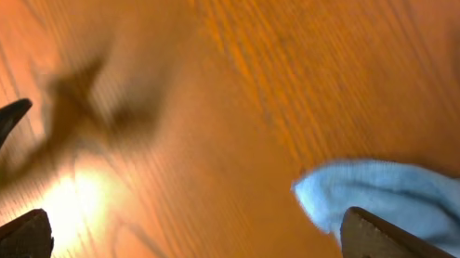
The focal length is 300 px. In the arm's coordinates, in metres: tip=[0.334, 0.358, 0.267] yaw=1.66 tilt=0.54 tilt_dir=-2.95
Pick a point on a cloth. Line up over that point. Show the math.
Cloth: pixel (434, 205)
Going straight down, the gripper lands at: (206, 173)
Error right in the image ≈ 0.262 m
Error up in the image ≈ -0.033 m
Image right, in the arm's axes = (cos(yaw), sin(yaw)) = (cos(1.66), sin(1.66)) = (-0.089, 0.996)
Image up, in the arm's axes = (-sin(yaw), cos(yaw)) = (-0.996, -0.089)
Move = error right × image right + error up × image up = 0.262 × (-0.089, 0.996) + (-0.033) × (-0.996, -0.089) = (0.010, 0.264) m
Target = tip + move = (0.334, 0.358) + (0.010, 0.264) = (0.344, 0.622) m
Length of the move = √(0.010² + 0.264²) = 0.264 m
Lined up before moving (within 0.02 m)? 0.264 ≥ 0.02, so no
